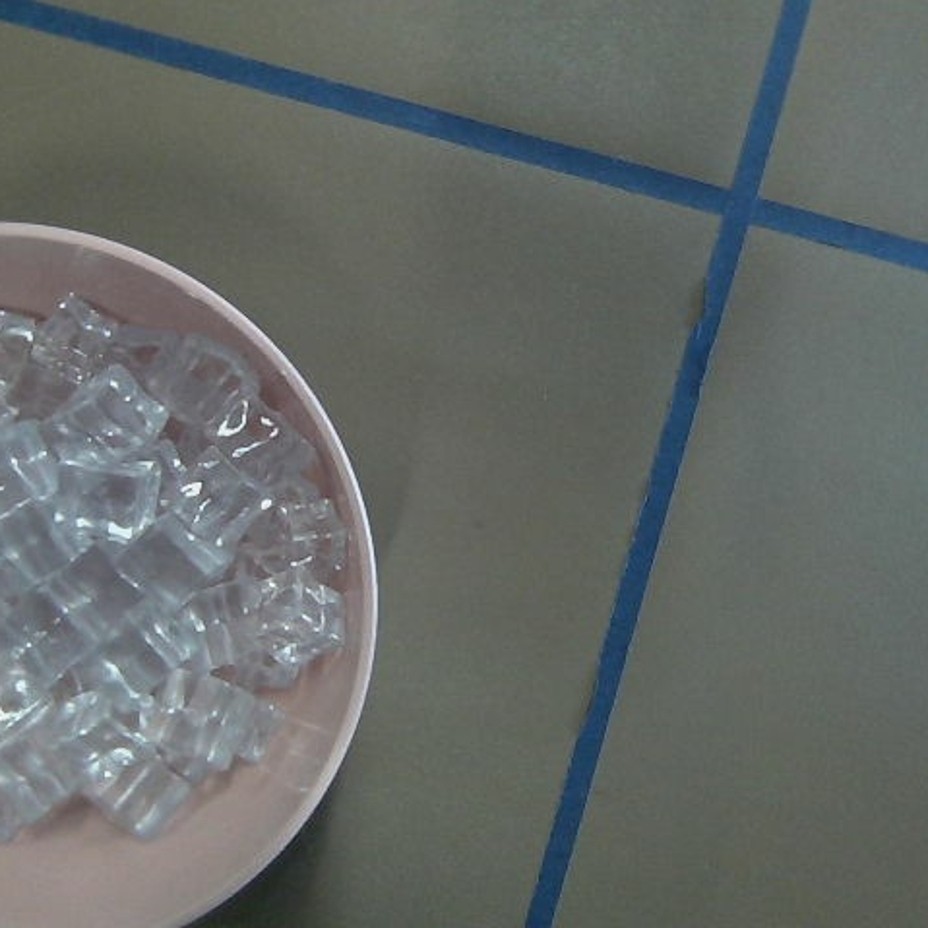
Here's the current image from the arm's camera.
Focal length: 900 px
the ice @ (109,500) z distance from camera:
27.3 centimetres.
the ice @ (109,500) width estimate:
3.0 centimetres.
